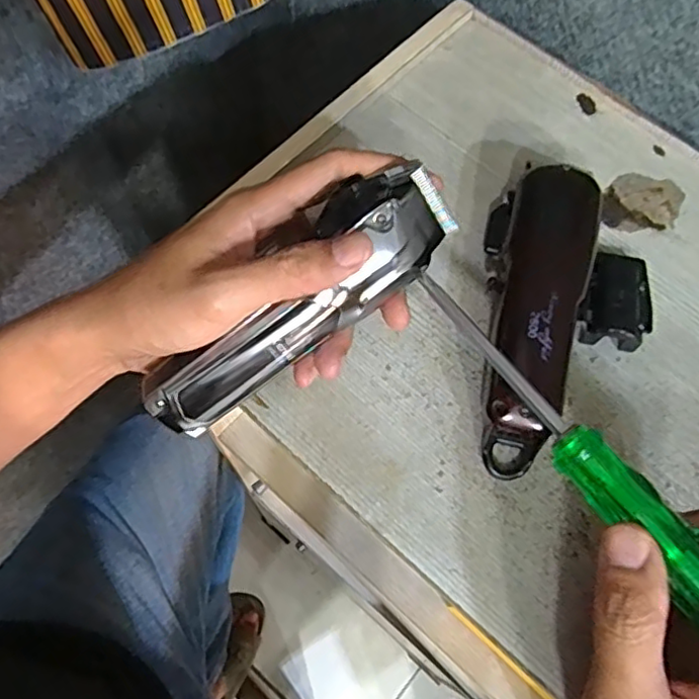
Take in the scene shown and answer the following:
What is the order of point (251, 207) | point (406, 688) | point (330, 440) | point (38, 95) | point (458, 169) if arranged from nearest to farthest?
point (251, 207) < point (330, 440) < point (458, 169) < point (38, 95) < point (406, 688)

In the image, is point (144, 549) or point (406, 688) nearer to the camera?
point (144, 549)

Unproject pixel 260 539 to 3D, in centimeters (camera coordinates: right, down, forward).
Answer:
(-16.5, 35.3, 117.9)

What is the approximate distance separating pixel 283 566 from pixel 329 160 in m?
1.001

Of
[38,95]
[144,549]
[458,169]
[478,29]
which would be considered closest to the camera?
[458,169]

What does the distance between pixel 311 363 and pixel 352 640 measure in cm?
96.5

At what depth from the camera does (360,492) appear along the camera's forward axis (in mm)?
313

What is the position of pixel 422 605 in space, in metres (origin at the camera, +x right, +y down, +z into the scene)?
(0.063, 0.222, 0.550)

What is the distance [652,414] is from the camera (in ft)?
1.086

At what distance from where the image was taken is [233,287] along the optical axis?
266 millimetres

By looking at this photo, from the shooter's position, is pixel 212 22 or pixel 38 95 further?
pixel 38 95

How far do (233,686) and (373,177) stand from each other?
863mm

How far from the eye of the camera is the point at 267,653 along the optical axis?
1.104m

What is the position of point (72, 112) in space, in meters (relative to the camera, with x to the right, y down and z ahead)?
(-0.242, -0.206, 0.555)

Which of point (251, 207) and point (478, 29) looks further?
point (478, 29)

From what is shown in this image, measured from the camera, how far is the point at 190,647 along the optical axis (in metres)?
0.597

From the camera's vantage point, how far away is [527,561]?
30.2cm

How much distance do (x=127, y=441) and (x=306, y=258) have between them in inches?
18.95

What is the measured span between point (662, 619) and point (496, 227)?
0.707 ft

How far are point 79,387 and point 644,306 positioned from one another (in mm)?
301

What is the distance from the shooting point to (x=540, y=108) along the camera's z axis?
1.326 feet

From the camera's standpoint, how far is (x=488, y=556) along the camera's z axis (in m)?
0.302

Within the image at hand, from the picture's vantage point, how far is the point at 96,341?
0.965 feet
